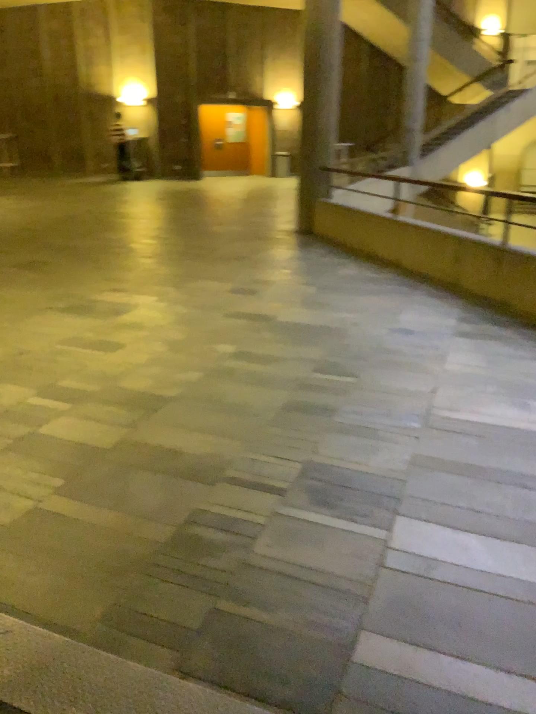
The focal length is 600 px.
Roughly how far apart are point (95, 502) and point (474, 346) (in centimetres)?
283

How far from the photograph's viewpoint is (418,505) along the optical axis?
2.41m

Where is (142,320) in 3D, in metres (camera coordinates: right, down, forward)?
(-0.94, -0.21, 4.50)

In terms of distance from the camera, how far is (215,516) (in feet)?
7.62

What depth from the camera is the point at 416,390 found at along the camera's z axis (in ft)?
11.3

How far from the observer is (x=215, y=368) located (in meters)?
3.69

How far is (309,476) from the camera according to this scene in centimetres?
260

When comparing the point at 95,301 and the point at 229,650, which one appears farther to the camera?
the point at 95,301

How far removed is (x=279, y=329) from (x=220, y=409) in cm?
134

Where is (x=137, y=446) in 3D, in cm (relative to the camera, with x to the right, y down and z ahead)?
(-61, 46, 281)

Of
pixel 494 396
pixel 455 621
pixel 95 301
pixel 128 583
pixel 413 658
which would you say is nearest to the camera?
pixel 413 658

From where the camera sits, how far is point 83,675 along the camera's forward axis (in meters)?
1.63

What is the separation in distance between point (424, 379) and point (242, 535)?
1.79 metres

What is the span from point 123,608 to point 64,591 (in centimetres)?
22

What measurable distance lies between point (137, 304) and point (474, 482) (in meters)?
3.16

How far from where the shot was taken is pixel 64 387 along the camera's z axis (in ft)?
11.2

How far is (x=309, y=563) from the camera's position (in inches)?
82.0

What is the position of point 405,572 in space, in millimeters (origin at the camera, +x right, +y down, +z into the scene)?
(471, 761, 2043)

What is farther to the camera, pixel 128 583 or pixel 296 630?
pixel 128 583

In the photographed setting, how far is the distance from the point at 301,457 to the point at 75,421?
1.17 meters

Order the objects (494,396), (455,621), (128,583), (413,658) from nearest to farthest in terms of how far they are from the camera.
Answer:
(413,658) → (455,621) → (128,583) → (494,396)

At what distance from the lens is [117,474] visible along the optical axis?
258 cm

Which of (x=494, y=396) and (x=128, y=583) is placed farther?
(x=494, y=396)
